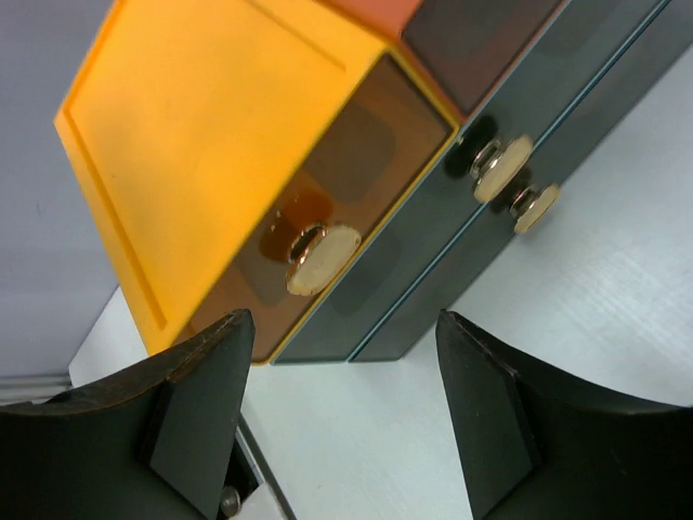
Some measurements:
Camera distance of the gold knob located at (323, 258)?
a) 330 millimeters
b) 187 millimeters
b) 187 millimeters
what is distance between pixel (639, 66) and the gold knob located at (323, 258)
a) 128 millimeters
b) 875 millimeters
c) 243 millimeters
d) 461 millimeters
c) 243 millimeters
In terms of distance from the camera, does pixel (33, 314) exceed pixel (332, 285)?
a) No
b) Yes
b) Yes
Give the depth of pixel (106, 105) relative to the camera.
a) 271 millimeters
b) 166 millimeters
c) 102 millimeters
a) 271 millimeters
Which sits further from the lens, pixel (639, 66) or pixel (227, 99)?
a) pixel (639, 66)
b) pixel (227, 99)
a) pixel (639, 66)
Who's farther from the camera here, pixel (332, 37) or pixel (330, 426)?
a) pixel (332, 37)
b) pixel (330, 426)
b) pixel (330, 426)
Say how far pixel (330, 426) is from pixel (33, 314).
a) 491 millimeters
b) 343 millimeters
a) 491 millimeters
Compute the norm of the vector from pixel (227, 99) to pixel (332, 37).
a) 62 millimeters
b) 32 millimeters
a) 62 millimeters
